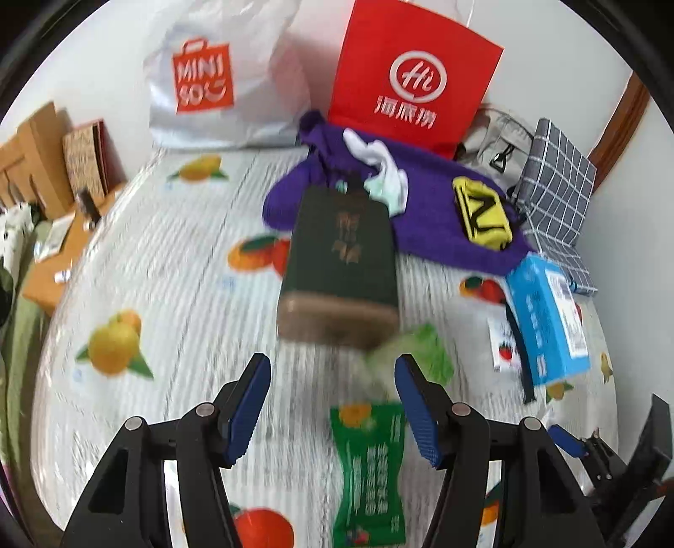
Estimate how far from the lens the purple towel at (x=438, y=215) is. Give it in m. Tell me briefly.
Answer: I'd say 0.32 m.
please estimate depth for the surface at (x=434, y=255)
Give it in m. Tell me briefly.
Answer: I'd say 0.26 m.
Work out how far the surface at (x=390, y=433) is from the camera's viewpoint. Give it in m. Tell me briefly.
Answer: It's about 0.16 m away.
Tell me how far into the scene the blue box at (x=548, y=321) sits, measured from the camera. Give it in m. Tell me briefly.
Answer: Roughly 0.21 m.
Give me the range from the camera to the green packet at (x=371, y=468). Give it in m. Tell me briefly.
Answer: It's 0.15 m away.
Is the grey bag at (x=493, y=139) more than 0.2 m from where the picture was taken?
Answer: yes
